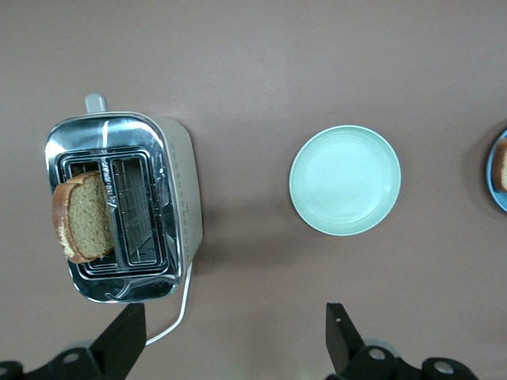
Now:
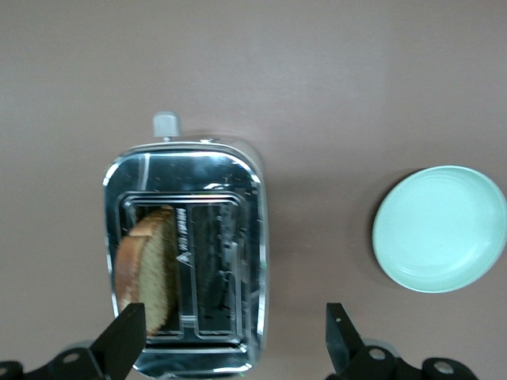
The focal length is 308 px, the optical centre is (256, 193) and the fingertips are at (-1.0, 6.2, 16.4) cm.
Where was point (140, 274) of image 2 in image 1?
[71, 208]
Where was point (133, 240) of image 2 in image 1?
[66, 185]
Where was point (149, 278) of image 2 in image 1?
[82, 215]
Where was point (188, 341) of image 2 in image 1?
[122, 270]
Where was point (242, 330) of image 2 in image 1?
[163, 258]
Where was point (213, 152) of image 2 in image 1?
[124, 118]
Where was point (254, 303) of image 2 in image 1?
[171, 236]
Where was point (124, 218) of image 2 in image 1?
[63, 174]
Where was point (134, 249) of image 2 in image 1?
[65, 190]
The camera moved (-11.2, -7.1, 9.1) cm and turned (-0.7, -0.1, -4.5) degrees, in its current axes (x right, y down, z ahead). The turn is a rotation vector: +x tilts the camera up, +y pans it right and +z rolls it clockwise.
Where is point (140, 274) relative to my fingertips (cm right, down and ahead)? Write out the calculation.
Same point in image 1: (71, 208)
Lens distortion: small
Without the rotation = (71, 208) rotated by (0.7, 0.1, 4.5) degrees = (71, 190)
Parallax in y = 190 − 274 = -84 px
Pixels from centre = 190 − 193 = -3 px
Depth = (focal length × move down − pixels from centre × move ahead) / parallax = (308 × (-7.1) − (-3) × 9.1) / (-84) = (-2186.8 − (-27.3)) / (-84) = -2159.5 / (-84) = 25.7 cm
Right of the camera = (x − centre x) × depth / focal length = (140 − 256) × 25.7 / 308 = -9.7 cm
Down from the camera = (y − centre y) × depth / focal length = (274 − 193) × 25.7 / 308 = 6.8 cm
Offset = (right, down, depth) − fingertips = (-9.7, 6.8, 25.7) − (-1.0, 6.2, 16.4) = (-8.7, 0.6, 9.3) cm
If I closed now, would that point be between the fingertips? no
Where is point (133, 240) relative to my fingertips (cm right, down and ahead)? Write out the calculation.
Same point in image 1: (66, 185)
Lens distortion: small
Without the rotation = (66, 185) rotated by (0.7, 0.1, 4.5) degrees = (68, 166)
Parallax in y = 166 − 240 = -74 px
Pixels from centre = 166 − 193 = -27 px
Depth = (focal length × move down − pixels from centre × move ahead) / parallax = (308 × (-7.1) − (-27) × 9.1) / (-74) = (-2186.8 − (-245.7)) / (-74) = -1941.1 / (-74) = 26.2 cm
Right of the camera = (x − centre x) × depth / focal length = (133 − 256) × 26.2 / 308 = -10.5 cm
Down from the camera = (y − centre y) × depth / focal length = (240 − 193) × 26.2 / 308 = 4.0 cm
Offset = (right, down, depth) − fingertips = (-10.5, 4.0, 26.2) − (-1.0, 6.2, 16.4) = (-9.5, -2.2, 9.8) cm
If I closed now, would that point be between the fingertips? no
